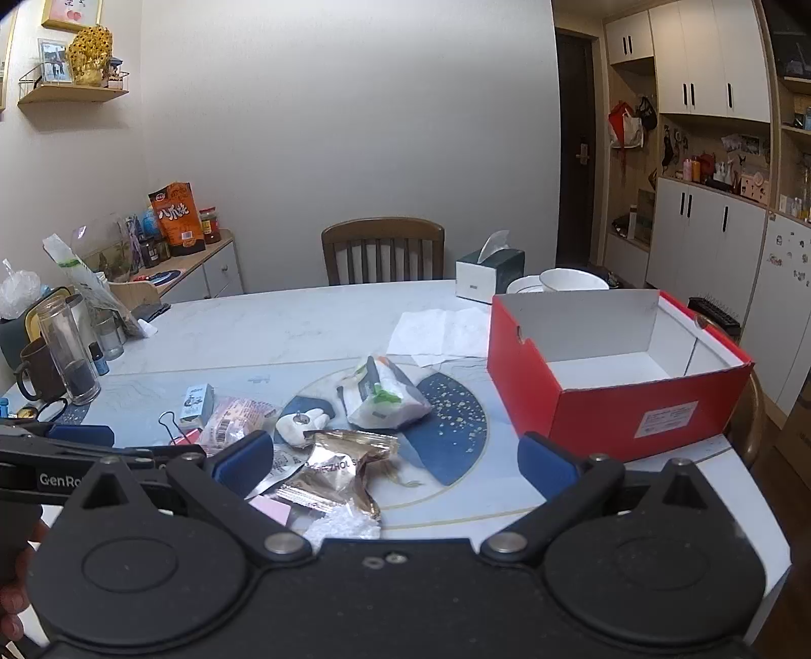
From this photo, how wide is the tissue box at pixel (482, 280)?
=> 9.2 cm.
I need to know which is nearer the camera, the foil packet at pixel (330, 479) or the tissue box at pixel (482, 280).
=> The foil packet.
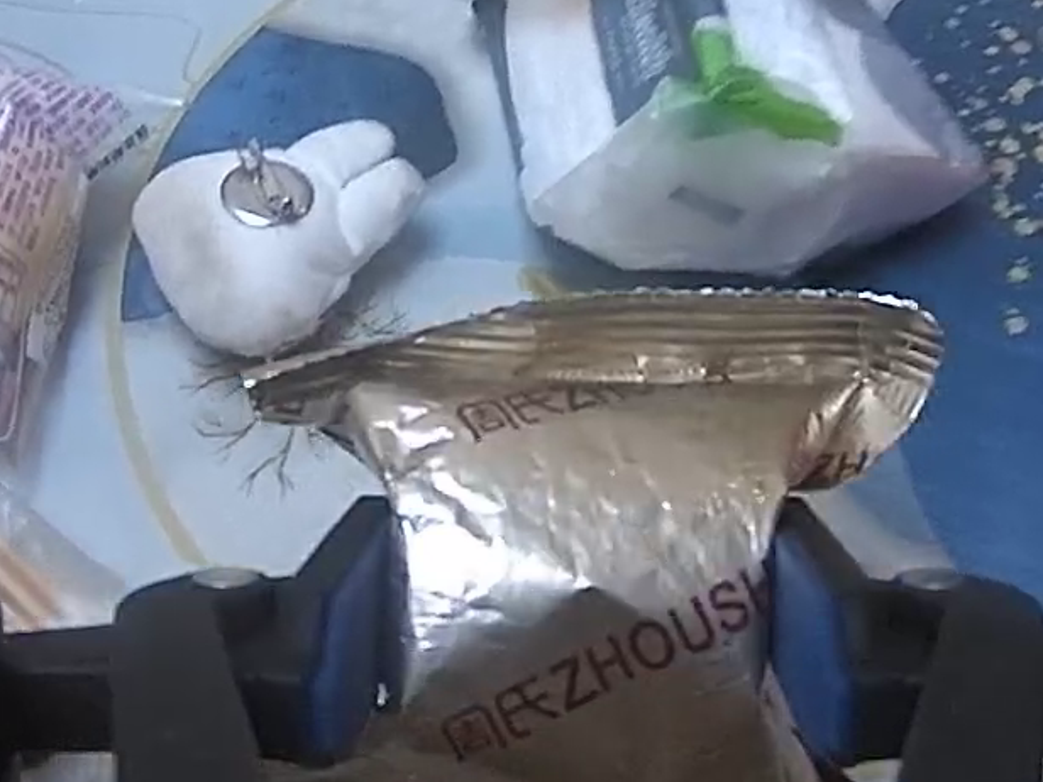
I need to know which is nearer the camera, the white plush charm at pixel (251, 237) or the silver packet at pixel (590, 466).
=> The silver packet.
